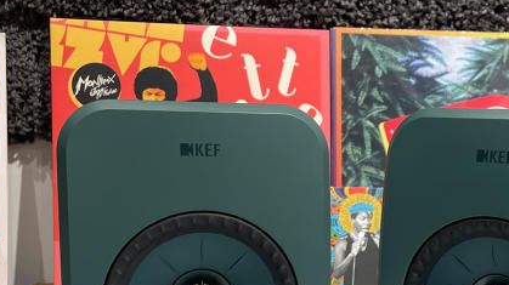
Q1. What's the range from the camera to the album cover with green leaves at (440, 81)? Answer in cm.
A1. The album cover with green leaves at (440, 81) sits about 130.4 cm away.

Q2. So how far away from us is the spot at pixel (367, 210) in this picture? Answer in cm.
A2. Looks like 130.4 cm.

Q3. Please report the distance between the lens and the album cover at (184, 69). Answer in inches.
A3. Roughly 49.7 in.

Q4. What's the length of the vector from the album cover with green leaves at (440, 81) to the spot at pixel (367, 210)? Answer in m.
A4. Somewhere around 0.160 m.

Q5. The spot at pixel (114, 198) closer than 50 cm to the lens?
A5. no

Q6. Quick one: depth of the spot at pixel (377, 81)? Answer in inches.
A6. 50.9 in or so.

